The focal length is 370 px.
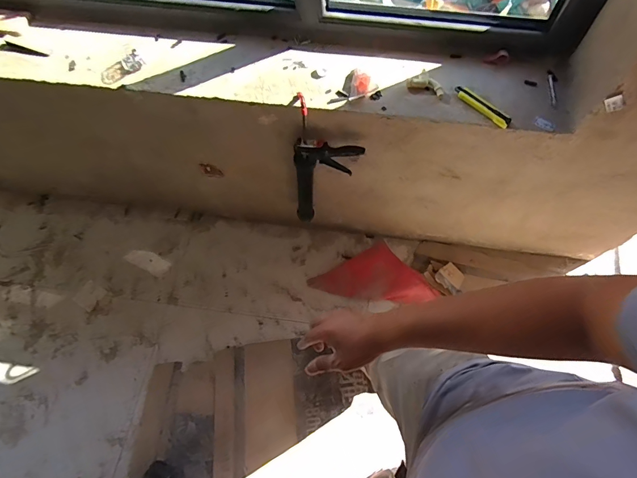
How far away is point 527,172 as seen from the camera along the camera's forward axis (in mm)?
997

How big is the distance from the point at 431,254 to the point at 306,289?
55.6 cm

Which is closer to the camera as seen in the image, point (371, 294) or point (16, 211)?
point (371, 294)

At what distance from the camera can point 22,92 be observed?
1532 millimetres

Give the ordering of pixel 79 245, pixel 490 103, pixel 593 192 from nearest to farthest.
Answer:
1. pixel 490 103
2. pixel 593 192
3. pixel 79 245

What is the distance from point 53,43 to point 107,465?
1.33m

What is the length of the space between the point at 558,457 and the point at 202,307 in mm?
1478

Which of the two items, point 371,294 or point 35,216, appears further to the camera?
point 35,216

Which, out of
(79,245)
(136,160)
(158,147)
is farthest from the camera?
(79,245)

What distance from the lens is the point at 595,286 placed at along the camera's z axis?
1.087ft

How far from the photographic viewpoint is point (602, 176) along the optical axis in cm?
95.1

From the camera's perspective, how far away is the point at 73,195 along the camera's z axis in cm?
176.6

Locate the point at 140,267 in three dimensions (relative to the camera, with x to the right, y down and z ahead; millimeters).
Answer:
(-734, 120, 1623)

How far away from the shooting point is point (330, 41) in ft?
3.23

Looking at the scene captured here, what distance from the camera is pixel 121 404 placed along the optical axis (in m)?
1.44

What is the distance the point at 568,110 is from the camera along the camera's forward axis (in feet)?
2.77

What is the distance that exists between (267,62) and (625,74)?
805 mm

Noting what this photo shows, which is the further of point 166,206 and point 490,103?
point 166,206

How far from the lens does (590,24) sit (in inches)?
30.11

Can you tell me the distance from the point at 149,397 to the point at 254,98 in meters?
1.16

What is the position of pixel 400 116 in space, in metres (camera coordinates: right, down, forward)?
(0.198, -0.293, 0.866)

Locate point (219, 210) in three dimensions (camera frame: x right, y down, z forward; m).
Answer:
(-0.419, -0.122, 1.642)

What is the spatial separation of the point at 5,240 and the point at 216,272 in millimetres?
962
